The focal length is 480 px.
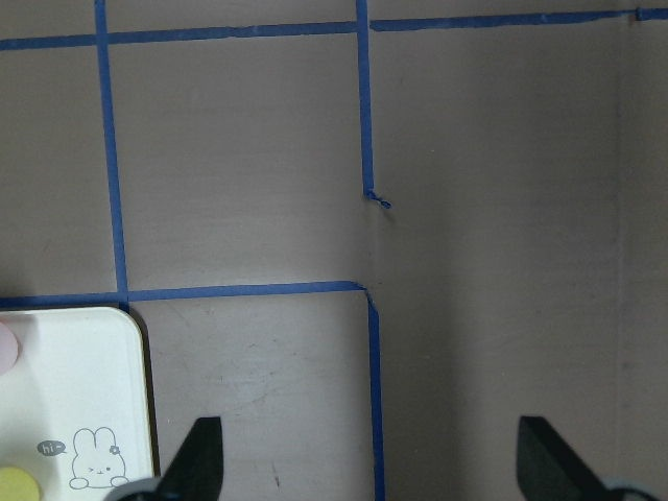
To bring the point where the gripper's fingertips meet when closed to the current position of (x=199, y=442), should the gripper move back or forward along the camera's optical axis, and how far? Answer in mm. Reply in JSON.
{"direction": "back", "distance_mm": 33}

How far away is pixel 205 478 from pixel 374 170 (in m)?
0.364

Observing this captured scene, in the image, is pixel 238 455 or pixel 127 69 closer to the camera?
pixel 127 69

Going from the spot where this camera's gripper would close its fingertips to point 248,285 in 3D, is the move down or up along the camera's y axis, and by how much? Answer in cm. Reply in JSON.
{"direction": "up", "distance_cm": 2.6}

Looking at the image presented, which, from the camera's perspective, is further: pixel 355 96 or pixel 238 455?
pixel 238 455

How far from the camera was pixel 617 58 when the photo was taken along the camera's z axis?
1.473ft

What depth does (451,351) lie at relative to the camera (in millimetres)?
472

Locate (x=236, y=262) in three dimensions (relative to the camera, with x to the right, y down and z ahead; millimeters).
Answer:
(-96, 10, 464)

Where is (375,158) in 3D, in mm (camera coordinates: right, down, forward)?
(36, -89, 456)

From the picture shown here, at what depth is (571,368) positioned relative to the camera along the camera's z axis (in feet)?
1.555

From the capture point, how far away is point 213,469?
0.135 m

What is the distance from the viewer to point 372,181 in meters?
0.458

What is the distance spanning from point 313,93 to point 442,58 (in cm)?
12.3

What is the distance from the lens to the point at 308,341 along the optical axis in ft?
1.544

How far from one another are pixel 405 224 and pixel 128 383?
309mm

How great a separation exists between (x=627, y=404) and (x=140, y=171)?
0.525 metres

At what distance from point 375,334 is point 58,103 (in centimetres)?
36.9

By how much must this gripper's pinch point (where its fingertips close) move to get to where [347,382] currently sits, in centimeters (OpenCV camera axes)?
(-0.2, 7.0, 31.4)

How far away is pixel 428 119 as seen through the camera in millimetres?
453

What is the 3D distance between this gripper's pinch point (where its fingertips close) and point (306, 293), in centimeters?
31.0

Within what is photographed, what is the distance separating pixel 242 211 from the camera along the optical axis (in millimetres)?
460

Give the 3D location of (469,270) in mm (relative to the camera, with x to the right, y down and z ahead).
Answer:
(127, 18, 465)

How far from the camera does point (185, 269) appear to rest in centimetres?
46.4

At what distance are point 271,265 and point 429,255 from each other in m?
0.151
